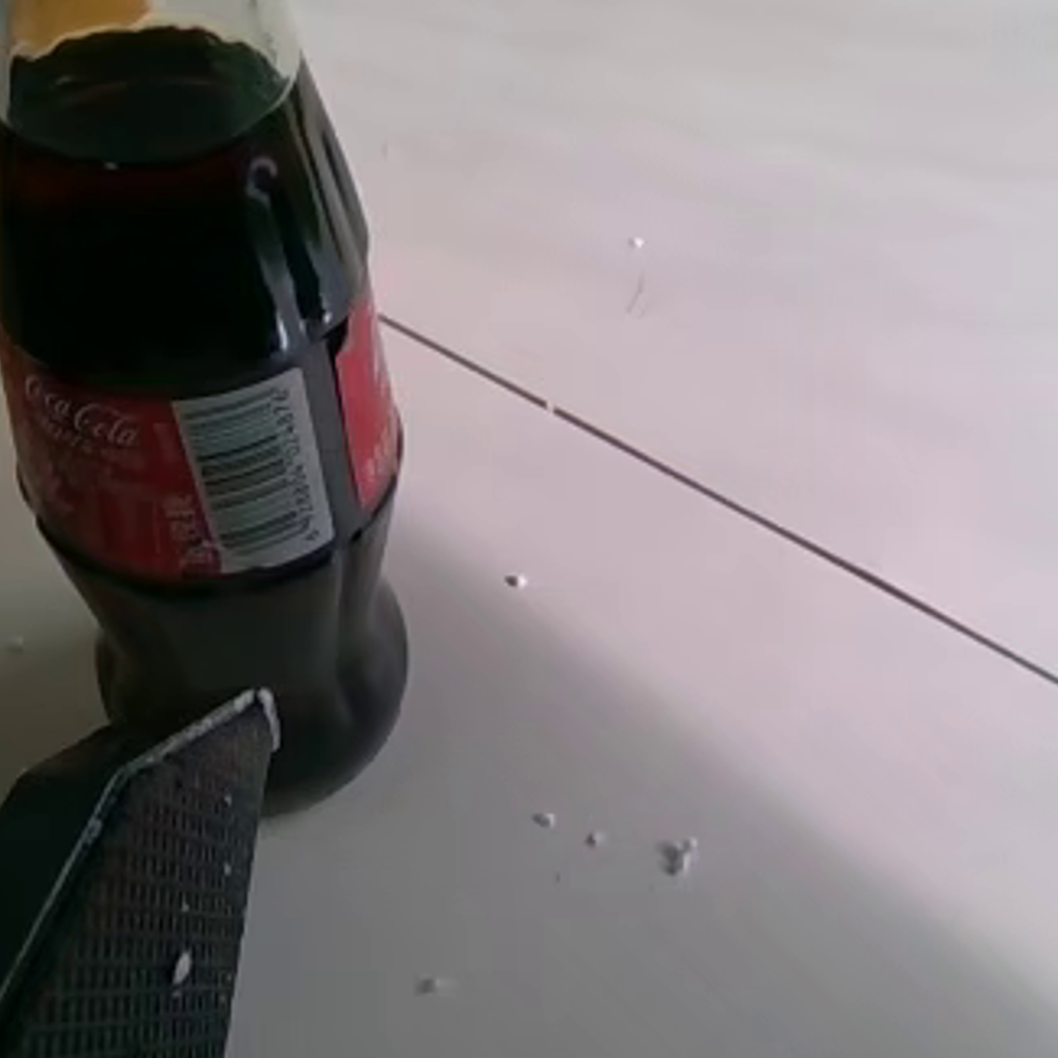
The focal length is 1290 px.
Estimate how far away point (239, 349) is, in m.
0.154
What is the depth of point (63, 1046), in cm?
6.4
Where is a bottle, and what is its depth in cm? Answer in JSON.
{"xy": [170, 242], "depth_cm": 14.6}
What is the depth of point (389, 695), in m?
0.237
